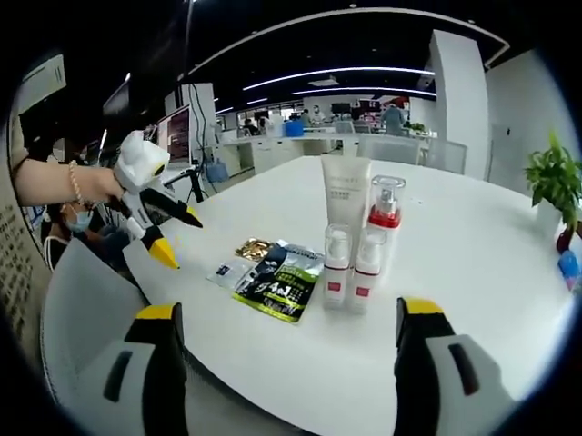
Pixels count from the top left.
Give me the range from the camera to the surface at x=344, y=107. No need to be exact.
431 centimeters.
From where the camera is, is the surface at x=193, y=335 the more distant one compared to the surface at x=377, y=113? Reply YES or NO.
NO.
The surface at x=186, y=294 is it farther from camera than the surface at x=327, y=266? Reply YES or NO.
YES.
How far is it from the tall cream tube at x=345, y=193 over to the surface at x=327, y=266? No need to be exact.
9 centimeters.
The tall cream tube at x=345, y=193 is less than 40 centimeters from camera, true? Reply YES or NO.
YES.
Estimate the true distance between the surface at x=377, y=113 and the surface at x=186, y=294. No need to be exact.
502 centimeters.
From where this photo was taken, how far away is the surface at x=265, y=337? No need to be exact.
21 centimeters.
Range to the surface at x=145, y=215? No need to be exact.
22 centimeters.
